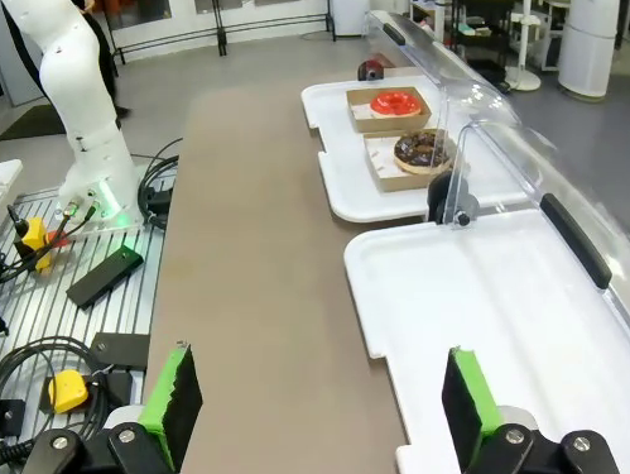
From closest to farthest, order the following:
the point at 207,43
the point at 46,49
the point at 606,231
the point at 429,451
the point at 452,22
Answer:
1. the point at 606,231
2. the point at 429,451
3. the point at 46,49
4. the point at 452,22
5. the point at 207,43

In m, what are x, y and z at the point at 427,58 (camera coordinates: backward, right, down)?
(-0.612, 0.162, -0.255)

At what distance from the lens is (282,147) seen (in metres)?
0.80

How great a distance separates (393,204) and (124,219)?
569 millimetres

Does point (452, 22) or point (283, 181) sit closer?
point (283, 181)

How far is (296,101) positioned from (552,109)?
8.039ft

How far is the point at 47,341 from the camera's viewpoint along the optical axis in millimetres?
677

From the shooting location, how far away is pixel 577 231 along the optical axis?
29.6 centimetres

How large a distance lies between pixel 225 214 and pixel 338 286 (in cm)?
22.2

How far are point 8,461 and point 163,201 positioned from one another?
59.0 centimetres

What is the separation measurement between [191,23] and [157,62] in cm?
50.6

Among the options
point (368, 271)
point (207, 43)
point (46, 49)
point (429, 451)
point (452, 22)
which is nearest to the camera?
point (429, 451)

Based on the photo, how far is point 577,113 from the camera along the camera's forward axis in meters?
2.64

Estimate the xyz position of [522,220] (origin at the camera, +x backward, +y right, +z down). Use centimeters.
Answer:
(-59.1, 28.7, -2.2)

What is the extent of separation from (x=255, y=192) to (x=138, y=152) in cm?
221.1

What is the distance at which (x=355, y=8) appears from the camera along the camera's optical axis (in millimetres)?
3884

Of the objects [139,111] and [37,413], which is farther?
[139,111]

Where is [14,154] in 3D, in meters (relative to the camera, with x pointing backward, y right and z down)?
(-2.785, -2.172, -0.591)

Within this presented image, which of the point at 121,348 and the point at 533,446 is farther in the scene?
the point at 121,348

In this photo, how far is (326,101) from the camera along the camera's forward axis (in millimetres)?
882

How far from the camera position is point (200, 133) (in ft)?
2.86

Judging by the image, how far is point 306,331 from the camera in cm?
49.9

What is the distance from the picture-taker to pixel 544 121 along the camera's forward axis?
2548 mm
